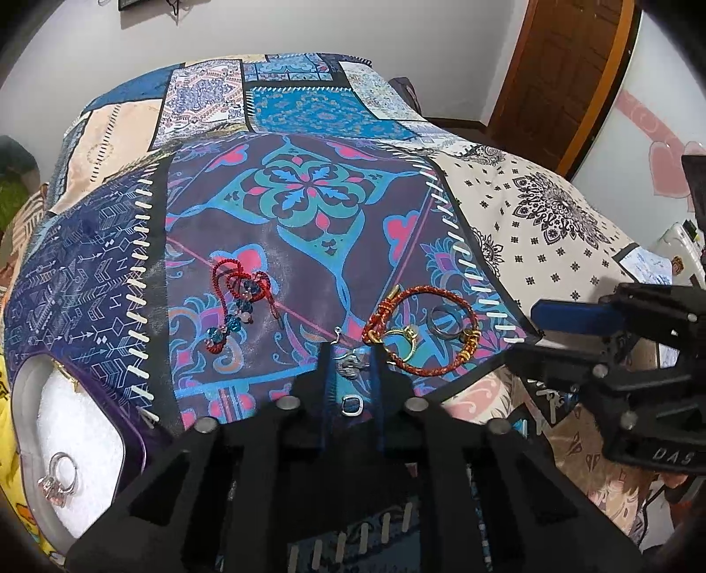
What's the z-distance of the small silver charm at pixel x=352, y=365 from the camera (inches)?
5 inches
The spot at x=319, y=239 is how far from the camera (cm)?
14 centimeters
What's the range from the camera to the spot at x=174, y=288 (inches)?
5 inches
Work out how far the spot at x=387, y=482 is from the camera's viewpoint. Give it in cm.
9 centimeters
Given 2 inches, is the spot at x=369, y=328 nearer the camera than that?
nope
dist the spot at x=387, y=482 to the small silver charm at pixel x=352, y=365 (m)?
0.06 meters
